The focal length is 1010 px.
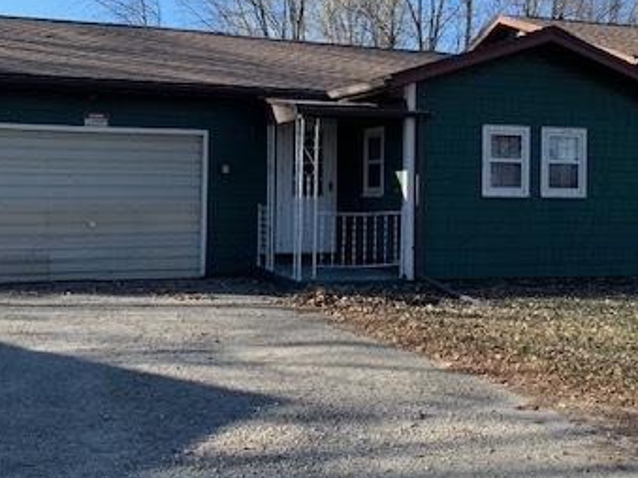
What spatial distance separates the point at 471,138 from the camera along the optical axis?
14.1m

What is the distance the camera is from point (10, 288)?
13319mm

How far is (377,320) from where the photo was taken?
10628 mm

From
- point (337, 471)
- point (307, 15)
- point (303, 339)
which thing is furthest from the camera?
point (307, 15)

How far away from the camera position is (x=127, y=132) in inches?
562

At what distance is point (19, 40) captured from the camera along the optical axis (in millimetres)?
15690

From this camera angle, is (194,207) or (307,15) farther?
(307,15)

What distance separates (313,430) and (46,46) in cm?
1102

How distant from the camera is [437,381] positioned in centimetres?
770

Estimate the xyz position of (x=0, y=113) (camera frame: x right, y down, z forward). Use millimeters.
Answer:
(-4221, -1673, 13654)

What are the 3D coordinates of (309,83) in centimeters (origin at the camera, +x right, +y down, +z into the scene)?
(-14, -236, 1530)

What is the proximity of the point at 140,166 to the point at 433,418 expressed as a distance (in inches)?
348

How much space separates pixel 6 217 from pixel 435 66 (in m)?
6.11

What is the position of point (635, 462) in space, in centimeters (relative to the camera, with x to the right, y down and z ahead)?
(175, 123, 555)

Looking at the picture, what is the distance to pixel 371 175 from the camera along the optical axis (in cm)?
1540

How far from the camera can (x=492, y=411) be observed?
674 centimetres

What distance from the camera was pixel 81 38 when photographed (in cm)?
1671

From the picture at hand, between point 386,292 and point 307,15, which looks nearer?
point 386,292

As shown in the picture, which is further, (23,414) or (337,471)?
(23,414)

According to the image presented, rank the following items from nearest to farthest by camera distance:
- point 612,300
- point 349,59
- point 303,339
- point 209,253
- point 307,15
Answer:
1. point 303,339
2. point 612,300
3. point 209,253
4. point 349,59
5. point 307,15

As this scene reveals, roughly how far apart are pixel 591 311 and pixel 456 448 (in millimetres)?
6100

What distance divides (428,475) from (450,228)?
9.00 metres

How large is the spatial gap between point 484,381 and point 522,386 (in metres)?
0.33
